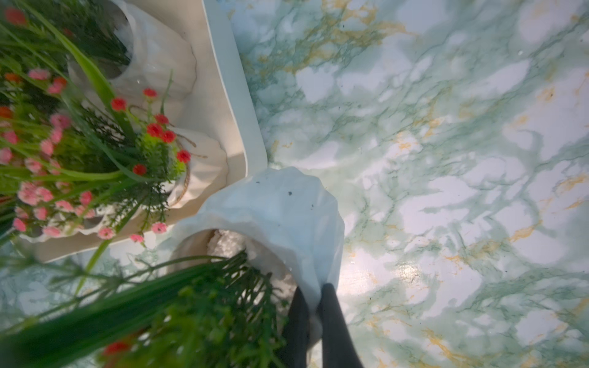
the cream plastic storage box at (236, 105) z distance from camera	0.205 m
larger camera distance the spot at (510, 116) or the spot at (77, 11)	the spot at (510, 116)
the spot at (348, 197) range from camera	0.264 m
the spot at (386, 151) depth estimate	0.251 m
